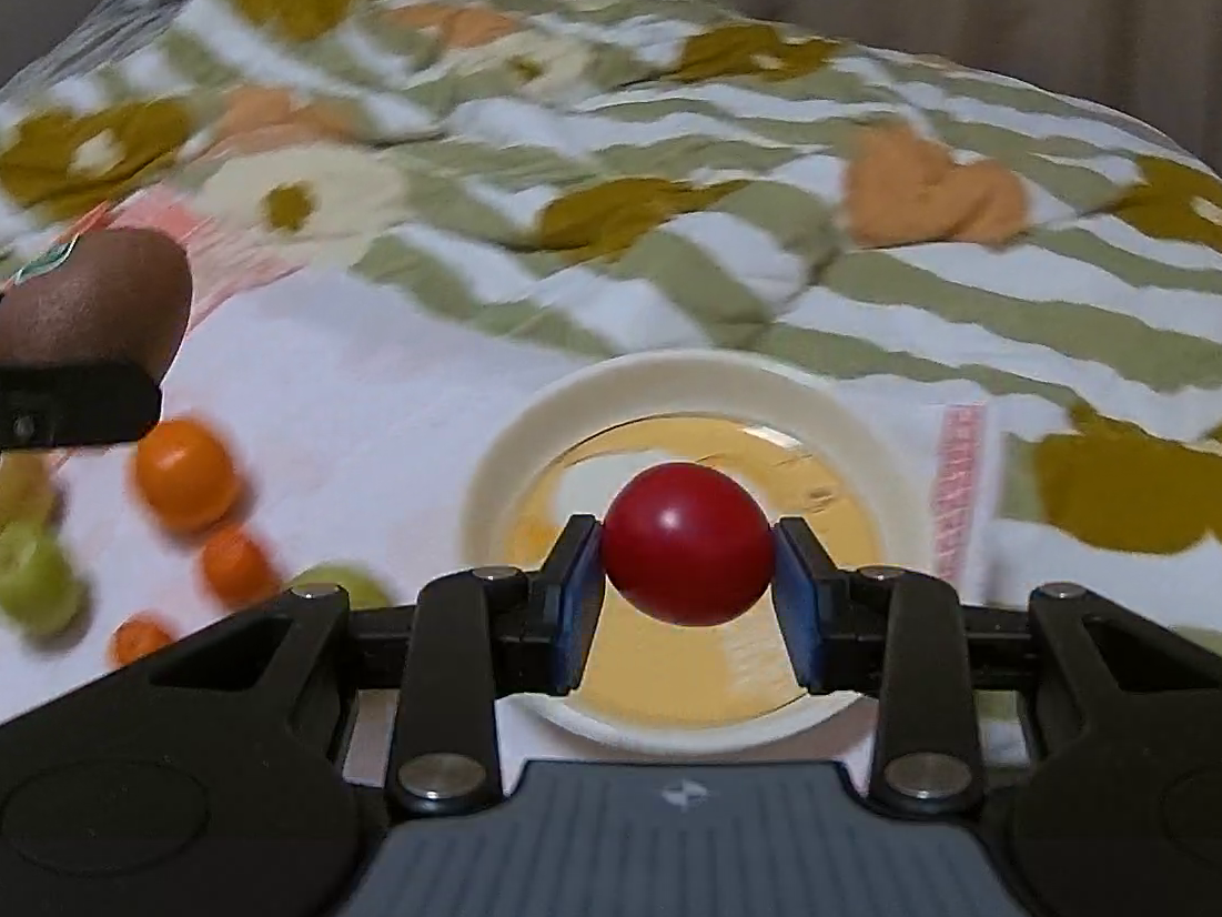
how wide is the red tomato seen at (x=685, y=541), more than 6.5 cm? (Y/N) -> N
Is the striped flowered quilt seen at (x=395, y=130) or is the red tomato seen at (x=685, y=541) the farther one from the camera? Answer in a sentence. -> The more distant is the striped flowered quilt.
